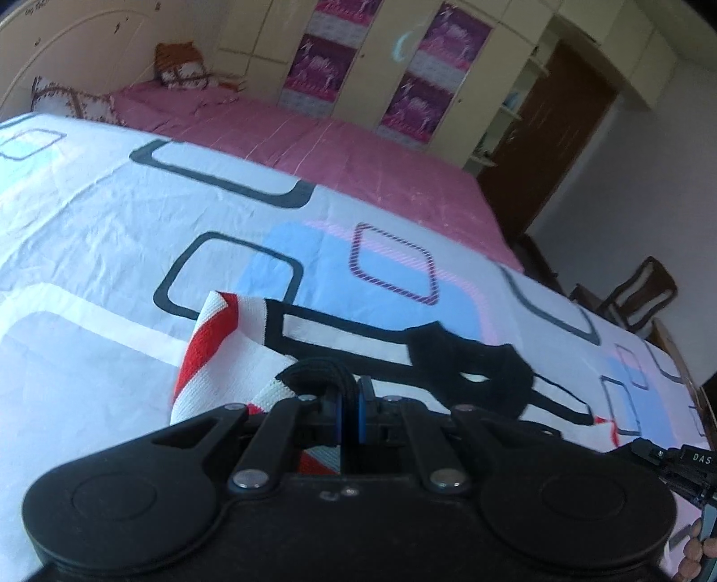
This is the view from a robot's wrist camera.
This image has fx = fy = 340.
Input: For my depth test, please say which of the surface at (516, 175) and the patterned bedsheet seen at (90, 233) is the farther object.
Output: the surface at (516, 175)
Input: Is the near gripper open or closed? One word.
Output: Closed
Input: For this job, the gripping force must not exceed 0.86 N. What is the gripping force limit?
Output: 0.86 N
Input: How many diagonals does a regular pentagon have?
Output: Five diagonals
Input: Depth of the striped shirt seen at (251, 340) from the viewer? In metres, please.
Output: 0.212 m
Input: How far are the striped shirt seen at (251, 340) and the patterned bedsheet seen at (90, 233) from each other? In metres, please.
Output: 0.180 m
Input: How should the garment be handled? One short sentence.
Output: Pinch the fabric gently by an edge and lift slowly so it doesn't bunch up or snag.
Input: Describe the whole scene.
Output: A garment with white, black and red areas lies on a surface covered with a pale cloth printed with rounded squares. Behind it are a pink-covered bed with pillows, cream cupboards with purple posters, a brown door and a wooden chair. A black gripper fills the bottom of the view, and part of another device and a hand show at the right edge.
